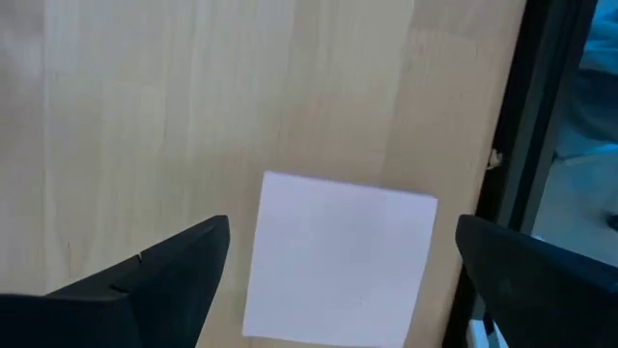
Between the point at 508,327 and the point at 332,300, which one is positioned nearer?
the point at 508,327

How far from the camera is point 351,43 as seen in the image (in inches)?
4.99

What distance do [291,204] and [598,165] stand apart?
0.148 m

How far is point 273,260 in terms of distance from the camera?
0.136 metres

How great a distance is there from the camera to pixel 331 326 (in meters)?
0.144

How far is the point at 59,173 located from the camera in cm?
12.6

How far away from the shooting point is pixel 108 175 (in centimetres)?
12.8

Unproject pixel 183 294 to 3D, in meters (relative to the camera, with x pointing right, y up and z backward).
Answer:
(-0.033, -0.030, -0.080)

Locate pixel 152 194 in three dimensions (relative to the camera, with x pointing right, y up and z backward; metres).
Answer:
(-0.067, -0.007, -0.131)

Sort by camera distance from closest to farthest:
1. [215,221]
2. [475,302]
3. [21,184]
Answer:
[215,221], [21,184], [475,302]

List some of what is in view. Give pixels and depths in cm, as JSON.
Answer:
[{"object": "black frame rail", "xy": [541, 145], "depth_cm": 13.8}]

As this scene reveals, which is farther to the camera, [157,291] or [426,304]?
[426,304]

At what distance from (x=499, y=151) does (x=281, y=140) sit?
0.329ft

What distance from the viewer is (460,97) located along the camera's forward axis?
0.442 feet

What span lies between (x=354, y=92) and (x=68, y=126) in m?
0.116

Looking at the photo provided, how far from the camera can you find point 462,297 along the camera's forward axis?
0.503ft

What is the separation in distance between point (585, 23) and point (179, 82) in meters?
0.170

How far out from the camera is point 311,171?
13.5 cm
